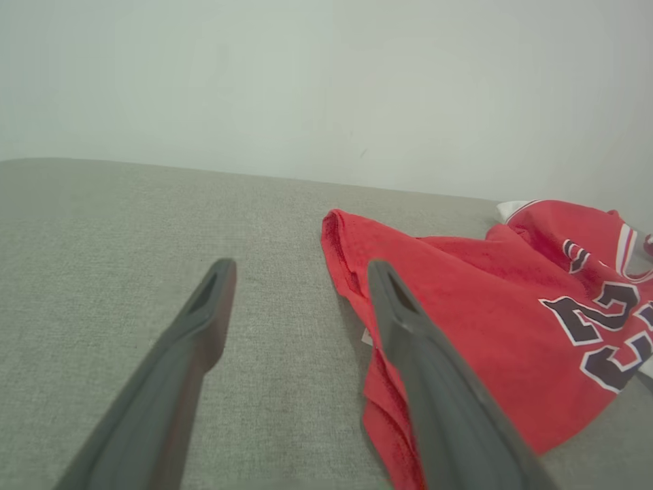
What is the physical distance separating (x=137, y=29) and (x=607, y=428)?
706mm

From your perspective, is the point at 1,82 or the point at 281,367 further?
the point at 1,82

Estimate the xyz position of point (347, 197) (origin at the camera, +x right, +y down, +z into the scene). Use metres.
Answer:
(0.026, -0.062, 0.427)

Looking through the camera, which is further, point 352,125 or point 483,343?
point 352,125

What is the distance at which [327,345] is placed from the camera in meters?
0.22

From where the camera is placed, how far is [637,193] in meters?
0.85

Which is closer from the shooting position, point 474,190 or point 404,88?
point 404,88

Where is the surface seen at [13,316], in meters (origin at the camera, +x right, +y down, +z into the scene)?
(-0.197, 0.045, 0.179)

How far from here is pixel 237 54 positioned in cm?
52.4

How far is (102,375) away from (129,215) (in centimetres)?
17.2

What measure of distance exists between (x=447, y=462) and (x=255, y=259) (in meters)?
0.23

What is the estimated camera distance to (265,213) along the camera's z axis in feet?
1.11

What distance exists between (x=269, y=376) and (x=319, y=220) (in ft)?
0.63

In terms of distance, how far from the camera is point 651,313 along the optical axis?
243 millimetres

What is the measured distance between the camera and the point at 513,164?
0.73 m

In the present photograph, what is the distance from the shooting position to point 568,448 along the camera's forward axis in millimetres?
203

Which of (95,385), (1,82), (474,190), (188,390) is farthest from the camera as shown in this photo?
(474,190)

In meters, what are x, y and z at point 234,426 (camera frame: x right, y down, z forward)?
(-0.049, 0.096, 0.165)

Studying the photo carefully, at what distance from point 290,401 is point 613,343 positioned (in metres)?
0.23

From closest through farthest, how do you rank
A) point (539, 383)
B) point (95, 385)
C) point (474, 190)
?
1. point (95, 385)
2. point (539, 383)
3. point (474, 190)

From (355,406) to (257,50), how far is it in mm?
548

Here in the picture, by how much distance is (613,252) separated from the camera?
34.3 cm

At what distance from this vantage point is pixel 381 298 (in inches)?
3.70
